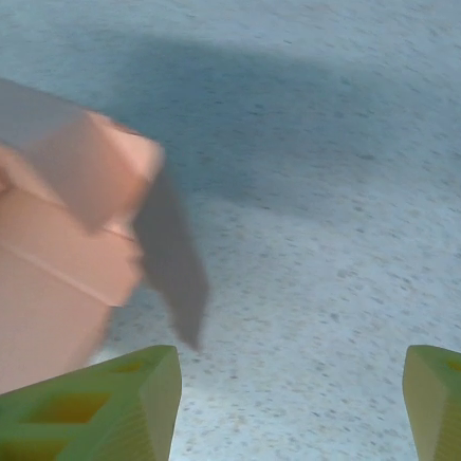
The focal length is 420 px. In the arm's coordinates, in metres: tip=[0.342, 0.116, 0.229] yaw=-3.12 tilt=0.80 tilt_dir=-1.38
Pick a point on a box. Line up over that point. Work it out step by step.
Box: at (41, 251)
Spot straight below the gripper: (343, 356)
Gap right in the picture ~ -0.182 m
Gap up in the picture ~ 0.065 m
Picture right, in the arm's axes = (cos(yaw), sin(yaw)) = (cos(-3.12), sin(-3.12)) = (-1.000, -0.022)
Picture up, in the arm's axes = (-sin(yaw), cos(yaw)) = (0.022, -1.000)
Move = gap right * picture right + gap up * picture up = -0.182 * (-1.000, -0.022) + 0.065 * (0.022, -1.000) = (0.183, -0.061) m
Target = tip + move = (0.342, 0.116) + (0.183, -0.061) = (0.525, 0.055) m
Length of the move = sqrt(0.183**2 + (-0.061)**2) = 0.193 m
Already lined up (within 0.02 m)? 0.193 >= 0.02, so no
